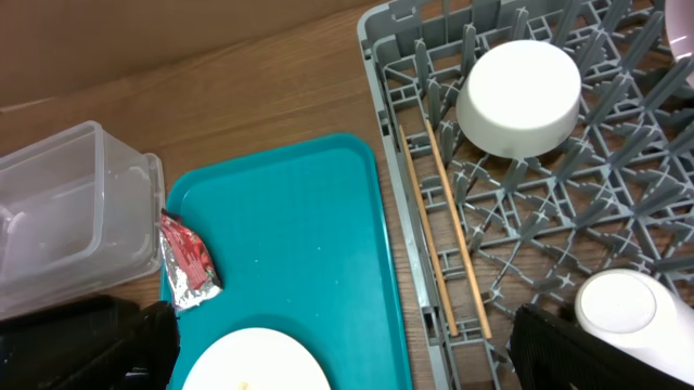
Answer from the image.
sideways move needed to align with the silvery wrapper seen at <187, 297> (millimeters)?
Left by 199 mm.
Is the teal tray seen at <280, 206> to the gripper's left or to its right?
Left.
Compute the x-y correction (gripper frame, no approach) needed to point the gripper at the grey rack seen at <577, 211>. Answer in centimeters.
Right by 23.6 cm / down by 9.3 cm.
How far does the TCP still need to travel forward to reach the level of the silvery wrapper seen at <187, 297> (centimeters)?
Approx. 27.3 cm.
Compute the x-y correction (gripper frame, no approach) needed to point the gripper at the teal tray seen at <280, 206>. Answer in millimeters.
Left by 86 mm / down by 136 mm.
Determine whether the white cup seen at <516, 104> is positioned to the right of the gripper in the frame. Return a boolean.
True
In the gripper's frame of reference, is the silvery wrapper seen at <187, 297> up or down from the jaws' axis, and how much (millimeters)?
Down by 230 mm.
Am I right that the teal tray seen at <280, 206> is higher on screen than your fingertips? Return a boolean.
True.
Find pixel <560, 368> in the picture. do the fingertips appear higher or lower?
Higher.
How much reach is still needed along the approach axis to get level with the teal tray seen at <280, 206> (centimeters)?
Approx. 34.2 cm.
